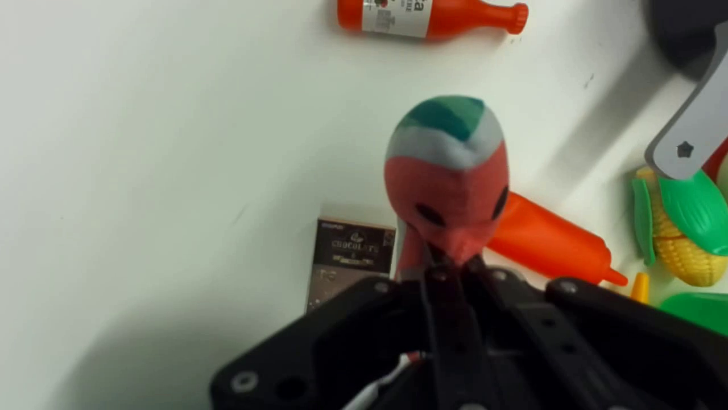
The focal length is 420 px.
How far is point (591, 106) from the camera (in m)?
0.269
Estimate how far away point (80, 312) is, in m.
0.276
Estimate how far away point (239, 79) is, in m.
0.266
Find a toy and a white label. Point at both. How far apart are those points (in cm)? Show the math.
Toy: pixel (433, 19), depth ≈ 23.8 cm
White label: pixel (390, 23), depth ≈ 24.2 cm
Gap across the image ≈ 2.4 cm
Depth gap = 24.2 − 23.8 = 0.4 cm
Total distance = √(gap across the image² + depth gap²) = √(2.4² + 0.4²) = 2.4 cm
